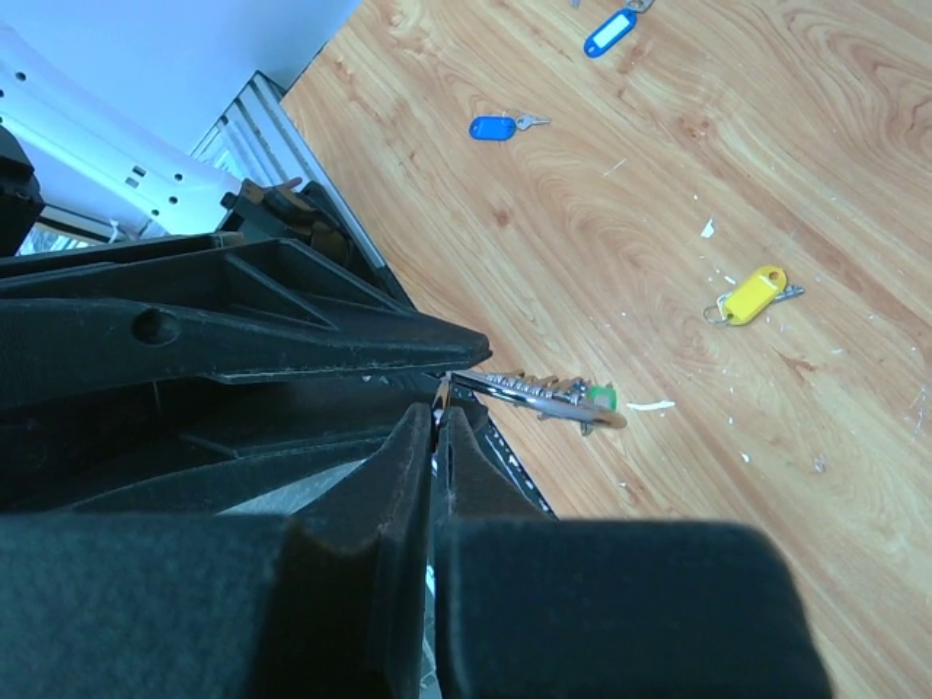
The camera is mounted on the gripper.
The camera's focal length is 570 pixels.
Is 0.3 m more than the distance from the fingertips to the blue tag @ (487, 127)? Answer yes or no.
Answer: no
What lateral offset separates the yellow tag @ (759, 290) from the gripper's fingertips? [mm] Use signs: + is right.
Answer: +214
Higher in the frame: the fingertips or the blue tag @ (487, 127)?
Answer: the blue tag @ (487, 127)
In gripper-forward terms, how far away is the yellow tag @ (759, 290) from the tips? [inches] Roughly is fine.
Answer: 8
